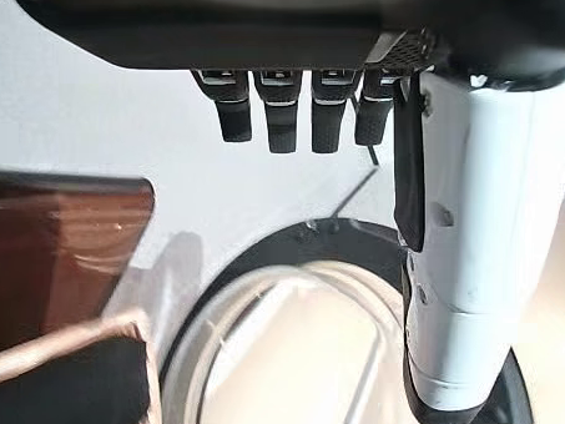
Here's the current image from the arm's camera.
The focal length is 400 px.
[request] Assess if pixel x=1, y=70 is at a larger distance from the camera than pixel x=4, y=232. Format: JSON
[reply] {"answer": true}
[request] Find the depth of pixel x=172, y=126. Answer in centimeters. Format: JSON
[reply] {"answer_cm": 85.3}
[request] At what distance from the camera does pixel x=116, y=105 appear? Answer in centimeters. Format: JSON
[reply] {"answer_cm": 75.0}
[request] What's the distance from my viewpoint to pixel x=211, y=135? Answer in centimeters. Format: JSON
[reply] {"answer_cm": 94.3}
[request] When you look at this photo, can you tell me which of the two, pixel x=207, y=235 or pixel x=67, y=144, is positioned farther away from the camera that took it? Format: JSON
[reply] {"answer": "pixel x=207, y=235"}
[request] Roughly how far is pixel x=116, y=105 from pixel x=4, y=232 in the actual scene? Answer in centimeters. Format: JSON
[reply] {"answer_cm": 48.6}
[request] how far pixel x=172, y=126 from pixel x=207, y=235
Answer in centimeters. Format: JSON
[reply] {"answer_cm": 24.6}
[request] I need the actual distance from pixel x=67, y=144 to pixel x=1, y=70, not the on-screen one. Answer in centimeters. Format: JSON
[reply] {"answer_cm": 13.6}
